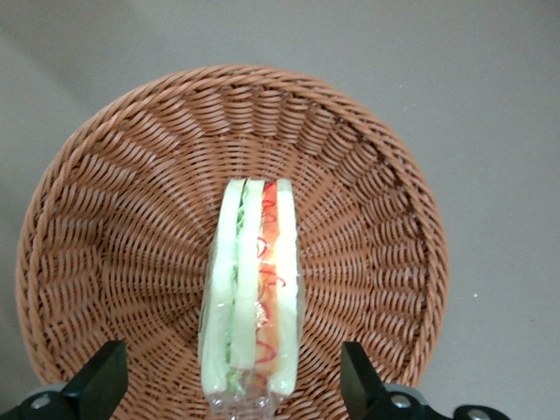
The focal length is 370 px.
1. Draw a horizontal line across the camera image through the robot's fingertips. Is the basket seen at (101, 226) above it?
Yes.
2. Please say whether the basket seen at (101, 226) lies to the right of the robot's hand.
No
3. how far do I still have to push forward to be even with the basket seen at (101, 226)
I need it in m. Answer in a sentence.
The approach depth from the fingertips to the basket seen at (101, 226) is about 0.122 m.
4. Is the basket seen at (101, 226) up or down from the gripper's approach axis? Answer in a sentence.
For pointing at the basket seen at (101, 226), the required vertical shift in gripper coordinates is up.
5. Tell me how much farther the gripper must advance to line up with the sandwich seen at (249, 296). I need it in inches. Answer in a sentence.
The forward distance from the fingertips along the gripper's pointing direction to the sandwich seen at (249, 296) is 1.7 in.
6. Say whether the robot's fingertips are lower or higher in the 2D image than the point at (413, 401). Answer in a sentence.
The robot's fingertips are higher in the 2D image.
